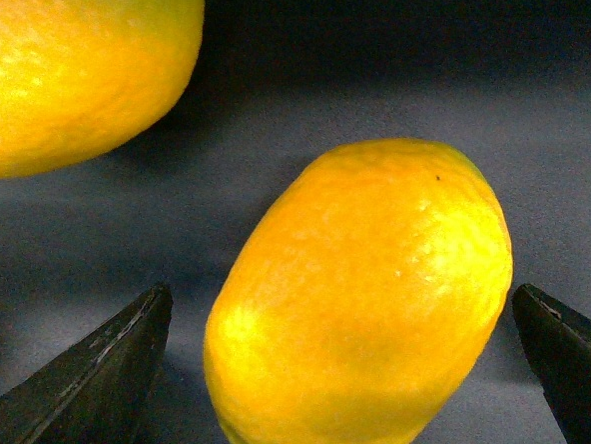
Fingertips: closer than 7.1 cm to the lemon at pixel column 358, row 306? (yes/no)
yes
